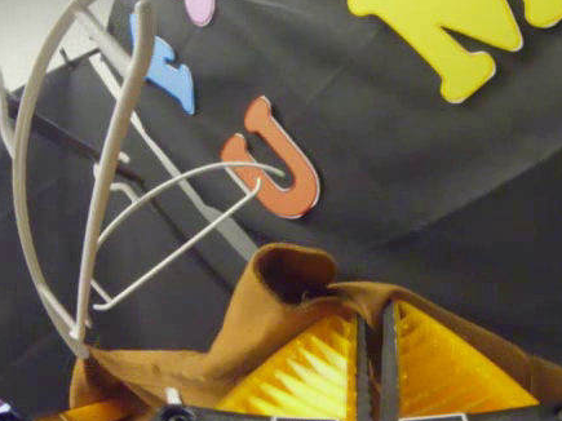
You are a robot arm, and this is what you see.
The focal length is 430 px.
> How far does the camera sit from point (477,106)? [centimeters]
57.6
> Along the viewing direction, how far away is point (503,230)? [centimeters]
67.0
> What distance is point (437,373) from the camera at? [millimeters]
99
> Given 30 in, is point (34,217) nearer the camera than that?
no
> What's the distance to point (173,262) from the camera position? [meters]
1.132
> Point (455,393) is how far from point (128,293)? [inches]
48.5
